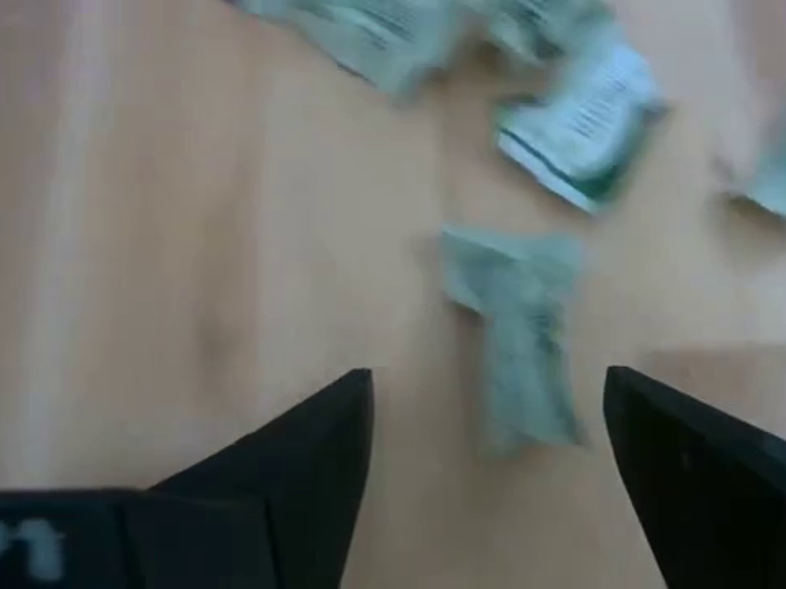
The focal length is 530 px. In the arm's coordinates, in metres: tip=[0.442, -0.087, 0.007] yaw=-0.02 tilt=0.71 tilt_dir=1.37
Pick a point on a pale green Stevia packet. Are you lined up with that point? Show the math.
Pale green Stevia packet: pixel (570, 136)
Where the gripper would land if lowered straight down: (486, 400)
Gap right in the picture: about 0.021 m
Gap up in the picture: about 0.064 m
Picture right, in the arm's axes = (cos(yaw), sin(yaw)) = (cos(-0.02), sin(-0.02)) = (1.000, -0.020)
Picture up, in the arm's axes = (-sin(yaw), cos(yaw)) = (0.020, 1.000)
Move = gap right * picture right + gap up * picture up = 0.021 * (1.000, -0.020) + 0.064 * (0.020, 1.000) = (0.022, 0.064) m
Target = tip + move = (0.442, -0.087) + (0.022, 0.064) = (0.464, -0.023) m
Length of the move = sqrt(0.022^2 + 0.064^2) = 0.068 m
Lined up (within 0.02 m)? 0.068 >= 0.02, so no
